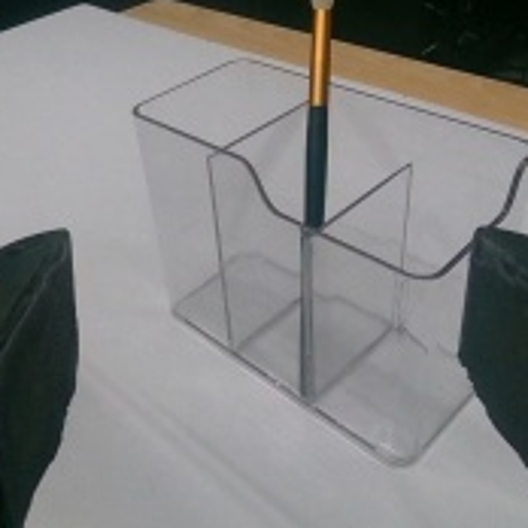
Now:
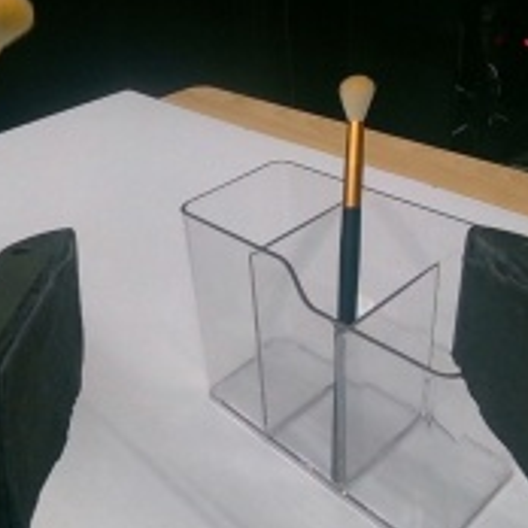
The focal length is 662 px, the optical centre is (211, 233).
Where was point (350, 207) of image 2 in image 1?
[316, 106]
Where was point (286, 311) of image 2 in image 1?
[251, 221]
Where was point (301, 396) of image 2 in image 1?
[268, 311]
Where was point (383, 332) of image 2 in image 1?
[353, 234]
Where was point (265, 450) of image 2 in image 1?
[230, 367]
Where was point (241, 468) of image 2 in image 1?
[205, 386]
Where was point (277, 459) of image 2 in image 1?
[243, 376]
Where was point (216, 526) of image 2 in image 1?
[180, 445]
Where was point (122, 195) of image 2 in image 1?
[79, 112]
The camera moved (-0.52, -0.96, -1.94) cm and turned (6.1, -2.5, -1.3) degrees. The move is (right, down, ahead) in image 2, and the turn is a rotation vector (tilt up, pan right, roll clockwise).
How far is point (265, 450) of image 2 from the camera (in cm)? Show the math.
Match in image 1: (230, 367)
Lens distortion: small
Corrected for the turn = (230, 367) rotated by (-6.1, 2.5, 1.3) degrees = (256, 443)
Shift in x = 256 - 265 = -9 px, too small to triangulate
Estimated depth ≈ 28.6 cm
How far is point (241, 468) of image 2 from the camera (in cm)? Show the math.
Match in image 1: (205, 386)
Lens distortion: small
Corrected for the turn = (205, 386) rotated by (-6.1, 2.5, 1.3) degrees = (230, 463)
Shift in x = 230 - 241 = -11 px
Pixels from centre = 230 - 211 = 19 px
Depth = (focal length · move right - pixels from centre · move ahead) / shift = (662 · (-0.52) - 19 · (-1.94)) / (-11) = (-344.24 - (-36.86)) / (-11) = -307.38 / (-11) = 27.9 cm
